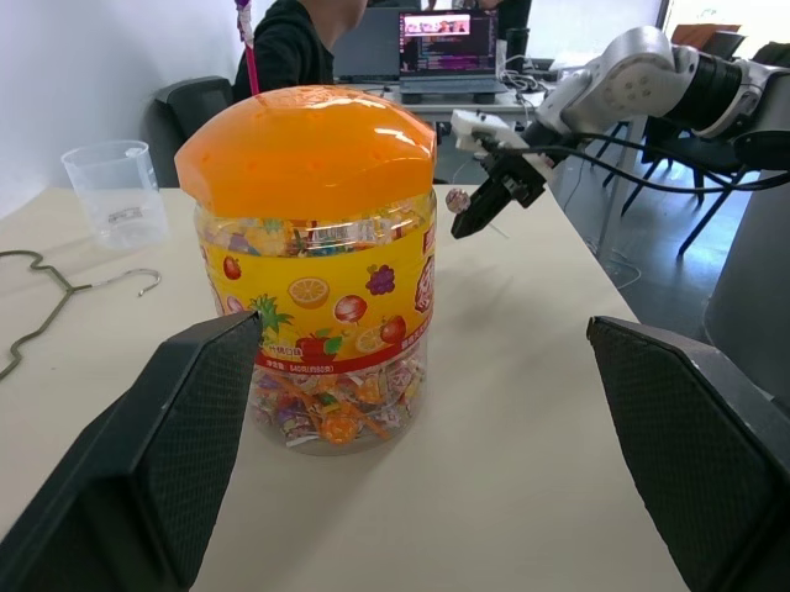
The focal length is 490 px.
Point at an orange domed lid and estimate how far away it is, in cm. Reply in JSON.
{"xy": [314, 153], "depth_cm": 22.8}
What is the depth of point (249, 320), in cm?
9.7
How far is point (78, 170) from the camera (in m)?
0.53
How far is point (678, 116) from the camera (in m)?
0.41
